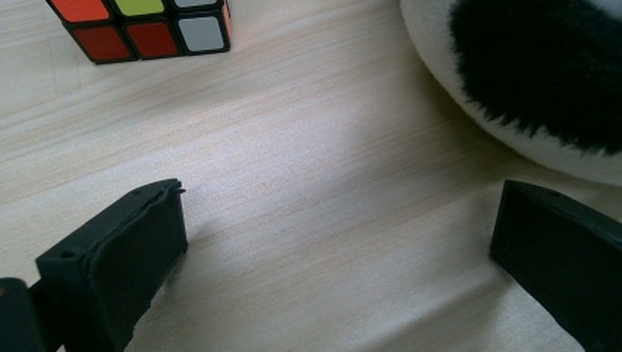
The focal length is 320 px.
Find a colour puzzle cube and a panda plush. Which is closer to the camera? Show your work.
Colour puzzle cube: at (122, 31), depth: about 11.7 cm
Panda plush: at (521, 56), depth: about 5.3 cm
Comparison: 5.3 < 11.7
Answer: panda plush
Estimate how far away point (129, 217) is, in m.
0.067
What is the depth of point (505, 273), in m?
0.093
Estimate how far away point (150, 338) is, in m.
0.086
